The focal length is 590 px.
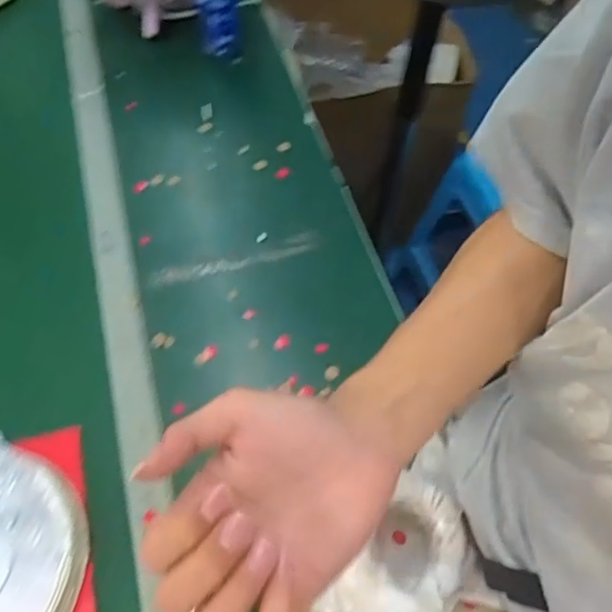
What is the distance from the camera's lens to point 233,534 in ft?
0.806

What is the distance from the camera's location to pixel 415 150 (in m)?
1.233

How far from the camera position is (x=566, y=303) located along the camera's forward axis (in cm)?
30.7

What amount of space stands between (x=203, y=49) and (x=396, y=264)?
2.176ft

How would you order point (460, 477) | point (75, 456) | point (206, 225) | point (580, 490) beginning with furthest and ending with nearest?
point (206, 225) > point (75, 456) > point (460, 477) > point (580, 490)

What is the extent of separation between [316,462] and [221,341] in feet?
1.372

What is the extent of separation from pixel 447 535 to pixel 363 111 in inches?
34.73

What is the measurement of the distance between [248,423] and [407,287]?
115.1 cm

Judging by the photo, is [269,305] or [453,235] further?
[453,235]

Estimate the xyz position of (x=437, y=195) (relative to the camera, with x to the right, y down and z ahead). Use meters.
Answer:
(0.284, -0.240, 1.268)

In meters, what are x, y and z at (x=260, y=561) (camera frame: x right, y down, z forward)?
(-0.019, 0.105, 0.248)

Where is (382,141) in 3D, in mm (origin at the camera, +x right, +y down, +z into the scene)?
(158, -343, 1212)

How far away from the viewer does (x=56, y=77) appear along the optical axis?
1.265 m

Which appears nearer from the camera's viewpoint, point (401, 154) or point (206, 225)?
point (206, 225)

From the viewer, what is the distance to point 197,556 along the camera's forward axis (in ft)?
0.786

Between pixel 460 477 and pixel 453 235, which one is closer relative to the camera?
pixel 460 477

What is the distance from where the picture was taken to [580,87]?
28.3 cm

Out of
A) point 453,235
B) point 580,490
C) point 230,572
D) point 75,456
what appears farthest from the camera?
point 453,235

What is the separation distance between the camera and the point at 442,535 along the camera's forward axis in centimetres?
53.7

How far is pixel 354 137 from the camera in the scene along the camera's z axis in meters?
1.205

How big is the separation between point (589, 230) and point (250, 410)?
183mm

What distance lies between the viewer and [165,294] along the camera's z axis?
2.351 ft

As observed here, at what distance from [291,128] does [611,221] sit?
0.663 metres
